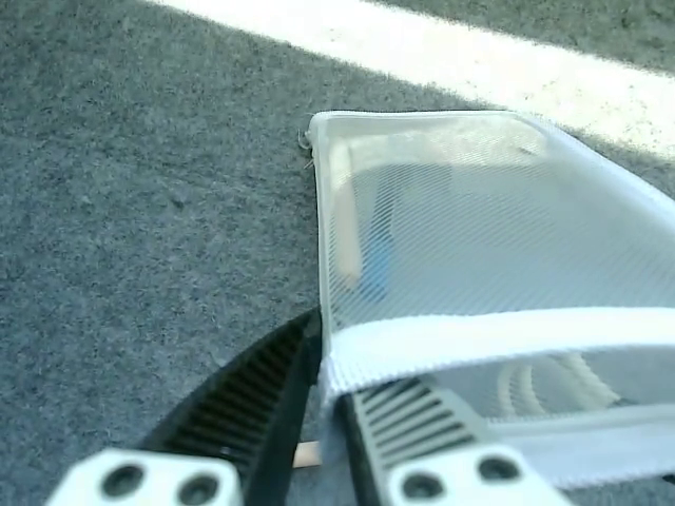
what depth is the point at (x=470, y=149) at approx. 26.7 centimeters
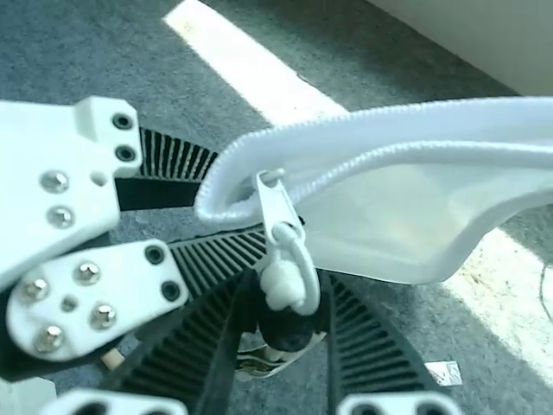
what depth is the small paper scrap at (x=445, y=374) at approx. 27.1 centimeters
